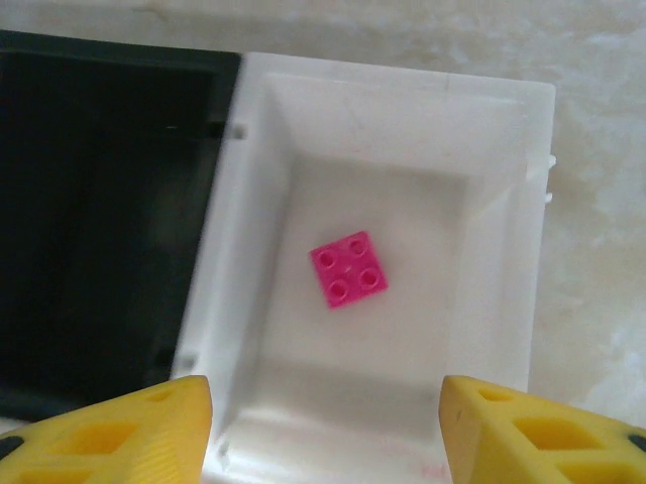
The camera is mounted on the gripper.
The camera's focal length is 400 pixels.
The depth at point (175, 347) is 14.4cm.
Between point (9, 342) and point (491, 193), the distance is 24.5cm.
Seen from the camera, point (580, 342) lies at a depth of 20.1cm.
The vector from point (417, 411) to point (456, 438) has a length of 12.9cm.
